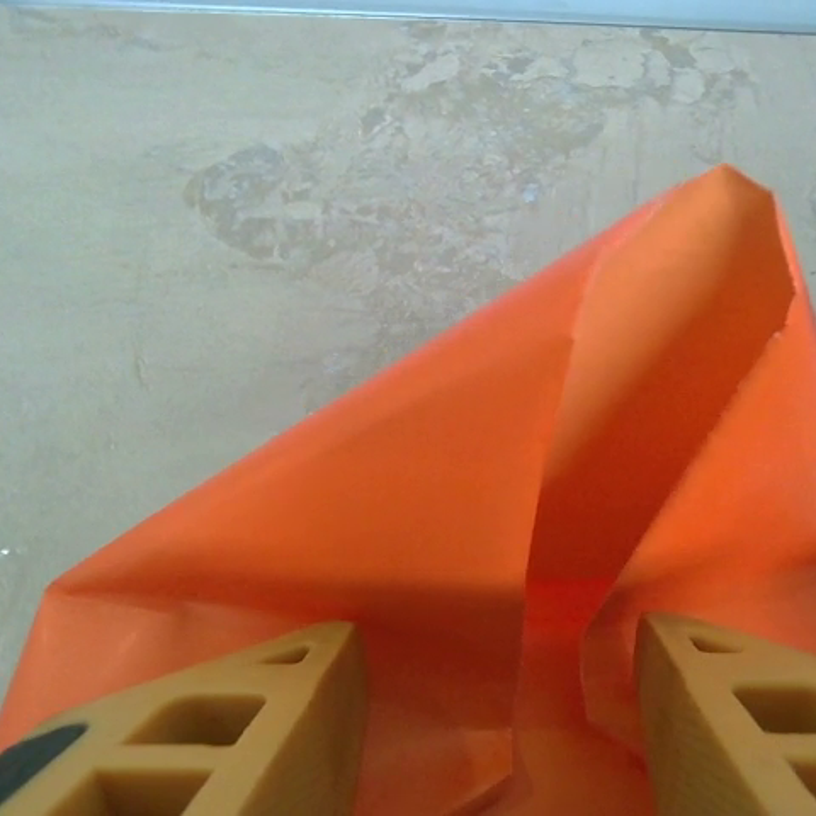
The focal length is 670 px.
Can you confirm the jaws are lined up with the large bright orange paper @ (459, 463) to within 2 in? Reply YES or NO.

YES

